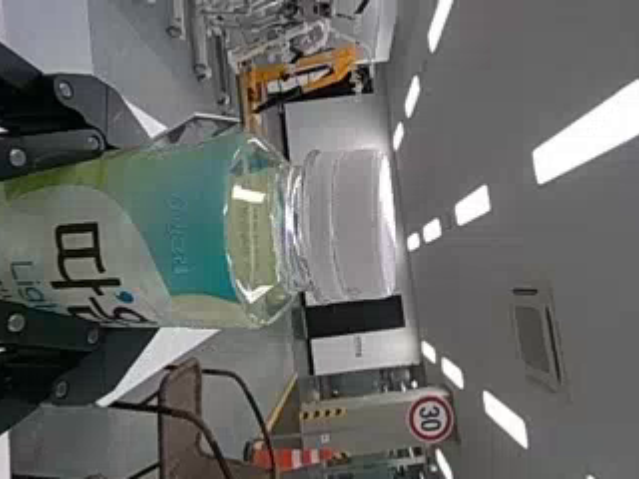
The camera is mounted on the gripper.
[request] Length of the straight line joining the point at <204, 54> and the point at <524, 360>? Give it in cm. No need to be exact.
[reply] 402
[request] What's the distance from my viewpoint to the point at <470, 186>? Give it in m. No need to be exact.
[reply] 4.86
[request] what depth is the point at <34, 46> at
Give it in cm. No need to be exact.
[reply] 46
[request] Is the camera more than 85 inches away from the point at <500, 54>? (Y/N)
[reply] Y
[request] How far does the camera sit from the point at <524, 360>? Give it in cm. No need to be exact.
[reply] 396
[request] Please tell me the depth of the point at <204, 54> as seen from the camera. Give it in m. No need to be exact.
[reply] 3.84
